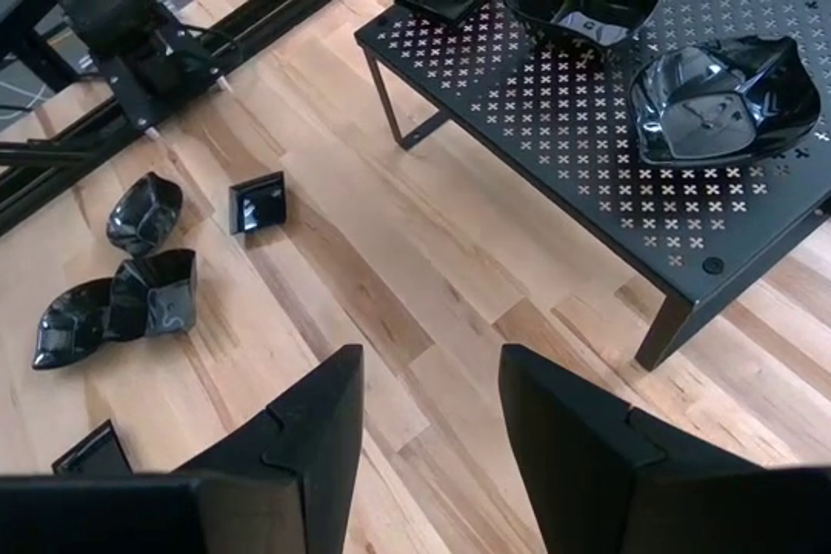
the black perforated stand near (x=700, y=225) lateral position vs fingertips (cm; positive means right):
15.6
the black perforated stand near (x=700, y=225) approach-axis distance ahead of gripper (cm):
16.5
